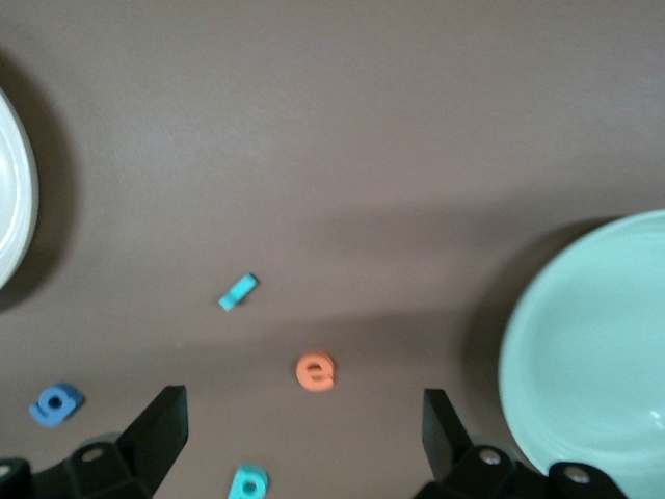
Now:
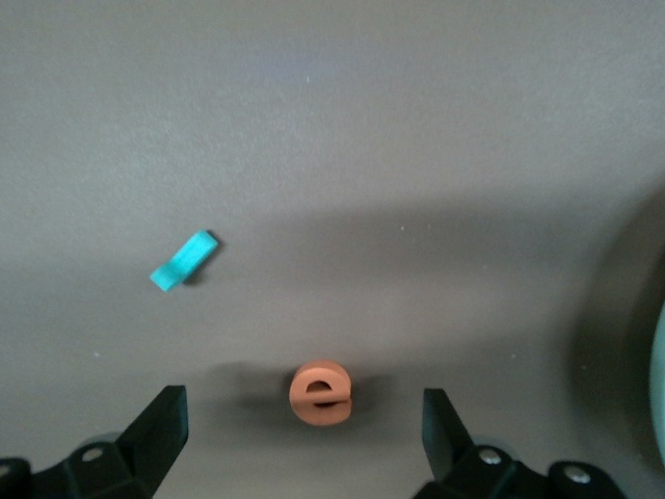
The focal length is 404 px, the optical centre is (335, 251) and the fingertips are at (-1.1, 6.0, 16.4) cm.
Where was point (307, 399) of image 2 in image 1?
[306, 375]
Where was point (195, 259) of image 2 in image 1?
[243, 291]
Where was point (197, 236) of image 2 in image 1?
[245, 277]
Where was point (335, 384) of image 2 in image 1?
[323, 366]
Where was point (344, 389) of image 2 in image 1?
[329, 370]
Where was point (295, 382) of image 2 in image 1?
[299, 363]
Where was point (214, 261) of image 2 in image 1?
[254, 292]
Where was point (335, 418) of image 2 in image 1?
[324, 387]
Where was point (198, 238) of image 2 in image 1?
[245, 279]
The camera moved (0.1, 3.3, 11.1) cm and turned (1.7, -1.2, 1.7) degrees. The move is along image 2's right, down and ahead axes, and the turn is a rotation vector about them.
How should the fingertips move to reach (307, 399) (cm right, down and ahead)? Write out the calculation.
In image 1: (306, 375)
Lens distortion: small, but the parallax is too slight for a reliable depth
Depth ≈ 16.4 cm
Right of the camera = (x - centre x) · depth / focal length = (307 - 335) · 16.4 / 404 = -1.1 cm
Down from the camera = (y - centre y) · depth / focal length = (399 - 251) · 16.4 / 404 = 6.0 cm
Offset = (right, down, depth) - fingertips = (-1.1, 6.0, 16.4) - (-1.1, 6.0, 16.4) = (0.0, 0.0, 0.0) cm
Would closing now pinch that exact spot? yes
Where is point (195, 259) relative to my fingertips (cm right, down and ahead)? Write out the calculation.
In image 1: (243, 291)
Lens distortion: small
Corrected for the turn = (243, 291) rotated by (-1.7, 1.2, -1.7) degrees = (253, 306)
Disparity in x = 253 - 195 = 58 px
Pixels from centre = 253 - 335 = -82 px
Depth = (focal length · move right - pixels from centre · move ahead) / disparity = (404 · 0.1 - (-82) · 11.1) / 58 = (40.4 - (-910.2)) / 58 = 950.6 / 58 = 16.4 cm
Right of the camera = (x - centre x) · depth / focal length = (195 - 335) · 16.4 / 404 = -5.7 cm
Down from the camera = (y - centre y) · depth / focal length = (259 - 251) · 16.4 / 404 = 0.3 cm
Offset = (right, down, depth) - fingertips = (-5.7, 0.3, 16.4) - (-1.1, 6.0, 16.4) = (-4.6, -5.7, 0.0) cm
Would closing now pinch that exact spot? no
